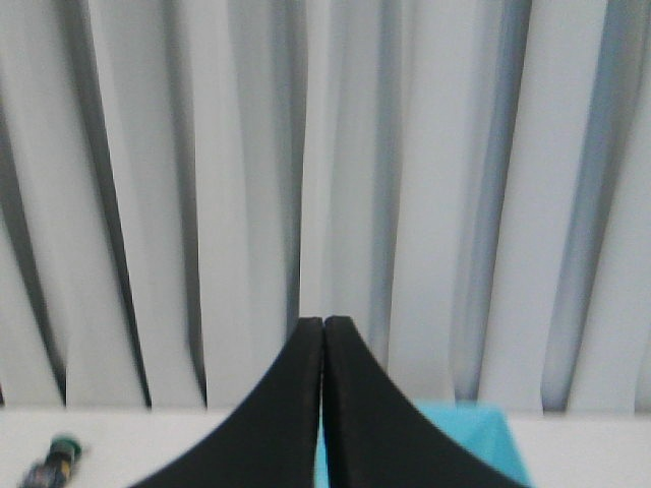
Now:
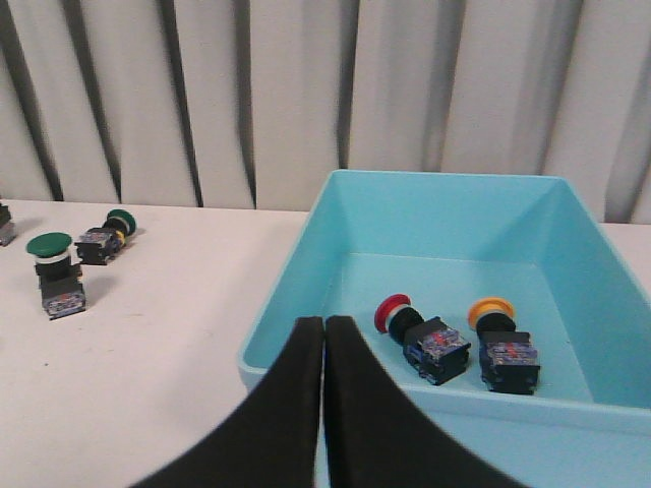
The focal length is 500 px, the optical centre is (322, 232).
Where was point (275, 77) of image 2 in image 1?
[224, 297]
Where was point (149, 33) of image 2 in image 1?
[100, 260]
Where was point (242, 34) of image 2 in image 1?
[192, 256]
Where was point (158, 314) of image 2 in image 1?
out of view
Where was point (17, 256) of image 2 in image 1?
out of view
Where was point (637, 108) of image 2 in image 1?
[557, 319]
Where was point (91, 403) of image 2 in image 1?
out of view
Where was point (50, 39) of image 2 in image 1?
out of view
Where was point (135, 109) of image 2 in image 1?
[84, 325]
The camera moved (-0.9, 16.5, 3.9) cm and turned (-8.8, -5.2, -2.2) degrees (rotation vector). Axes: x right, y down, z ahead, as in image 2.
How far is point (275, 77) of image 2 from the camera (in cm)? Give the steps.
In image 1: (224, 297)
Lens distortion: small
With the camera's turn undone = (224, 297) rotated by (8.8, 5.2, 2.2) degrees = (270, 217)
Parallax in y = 217 - 77 = 140 px
Pixels from centre = 217 - 232 = -15 px
Depth = (focal length * move down - pixels from centre * move ahead) / parallax = (500 * 16.5 - (-15) * 3.9) / 140 = (8250 - (-58.5)) / 140 = 8308.5 / 140 = 59.3 cm
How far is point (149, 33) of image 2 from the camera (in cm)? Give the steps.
In image 1: (100, 260)
Lens distortion: small
With the camera's turn undone = (100, 260) rotated by (8.8, 5.2, 2.2) degrees = (152, 176)
Parallax in y = 176 - 33 = 143 px
Pixels from centre = 176 - 232 = -56 px
Depth = (focal length * move down - pixels from centre * move ahead) / parallax = (500 * 16.5 - (-56) * 3.9) / 143 = (8250 - (-218.4)) / 143 = 8468.4 / 143 = 59.2 cm
